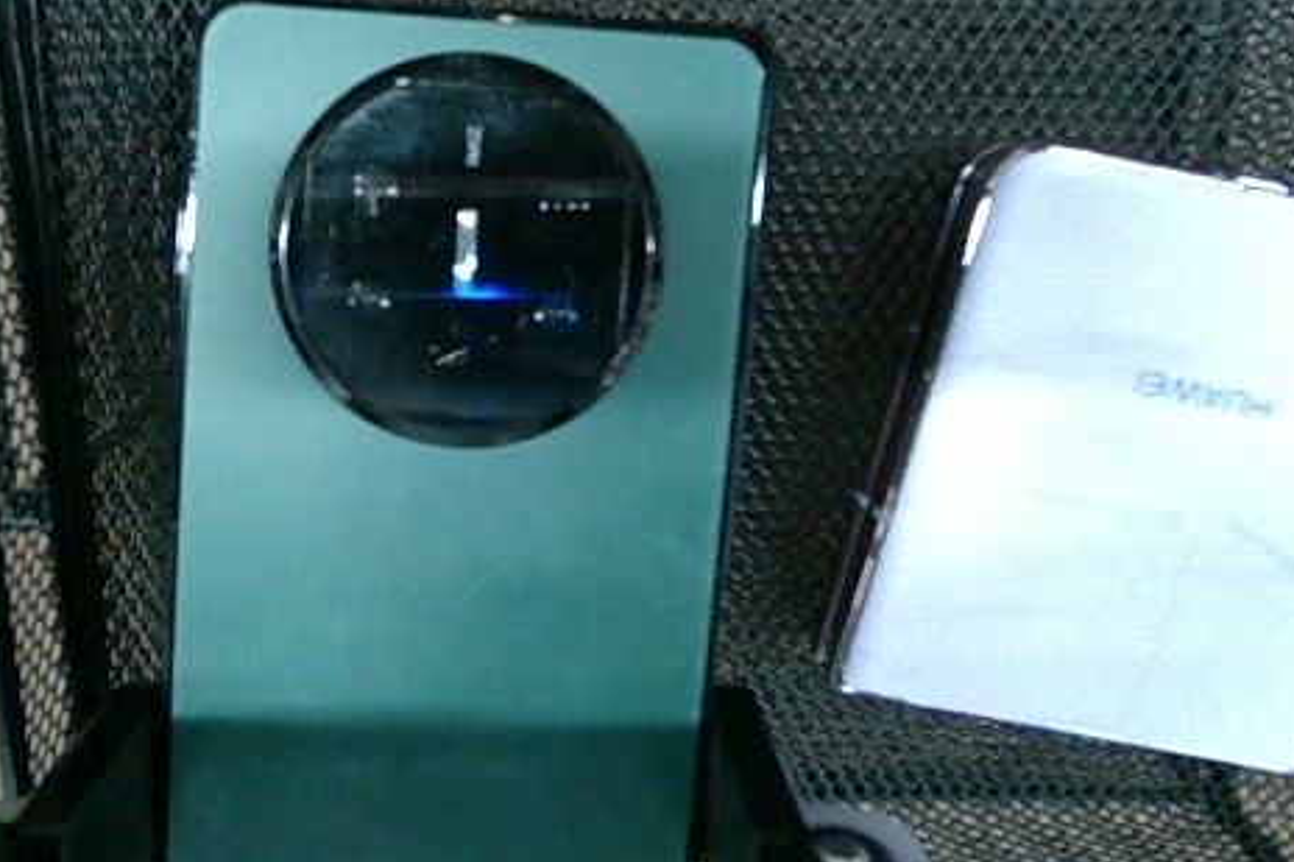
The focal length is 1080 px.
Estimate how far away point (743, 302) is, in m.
0.133
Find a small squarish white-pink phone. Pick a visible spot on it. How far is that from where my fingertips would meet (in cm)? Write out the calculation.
Where the fingertips would meet: at (443, 729), depth: about 16.4 cm
Small squarish white-pink phone: at (1133, 458), depth: about 15.0 cm
Ahead = object depth - fingertip depth = 15.0 - 16.4 = -1.4 cm
Right of the fingertips: about 9.8 cm
Down from the fingertips: about -4.3 cm
Straight-line distance = sqrt(ahead^2 + right^2 + down^2) = sqrt((-1.4)^2 + 9.8^2 + (-4.3)^2) = 10.8 cm
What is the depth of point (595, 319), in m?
0.130
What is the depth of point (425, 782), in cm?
14.0
